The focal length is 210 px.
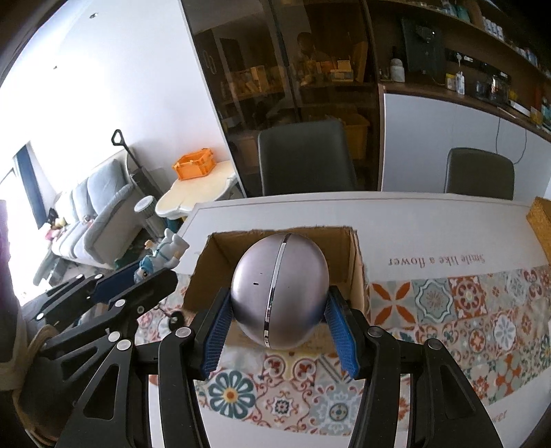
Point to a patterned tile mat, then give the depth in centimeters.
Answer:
(448, 310), 29.2 centimeters

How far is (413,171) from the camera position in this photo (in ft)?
2.899

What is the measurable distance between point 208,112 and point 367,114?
1080 millimetres

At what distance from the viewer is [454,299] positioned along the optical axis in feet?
0.987

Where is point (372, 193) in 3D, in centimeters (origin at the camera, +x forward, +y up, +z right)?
(56.8, 12.8, 27.4)

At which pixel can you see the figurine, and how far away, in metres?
(162,255), 0.131 metres

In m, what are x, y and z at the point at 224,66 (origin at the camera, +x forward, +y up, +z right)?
(0.846, 0.922, -0.296)

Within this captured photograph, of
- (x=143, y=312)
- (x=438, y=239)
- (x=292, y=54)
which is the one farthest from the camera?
(x=292, y=54)

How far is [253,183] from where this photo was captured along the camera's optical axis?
1351 millimetres

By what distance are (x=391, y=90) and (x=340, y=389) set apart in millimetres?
1019

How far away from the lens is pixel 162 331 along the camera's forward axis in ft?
1.291

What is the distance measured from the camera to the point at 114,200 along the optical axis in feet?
4.753

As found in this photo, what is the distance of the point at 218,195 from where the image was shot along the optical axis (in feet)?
3.965

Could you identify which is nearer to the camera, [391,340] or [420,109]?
[391,340]

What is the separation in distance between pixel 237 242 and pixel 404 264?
0.340 m

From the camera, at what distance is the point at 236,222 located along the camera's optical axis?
0.599 metres

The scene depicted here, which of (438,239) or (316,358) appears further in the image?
(438,239)

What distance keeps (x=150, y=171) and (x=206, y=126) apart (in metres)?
0.830

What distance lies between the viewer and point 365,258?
1.394 ft
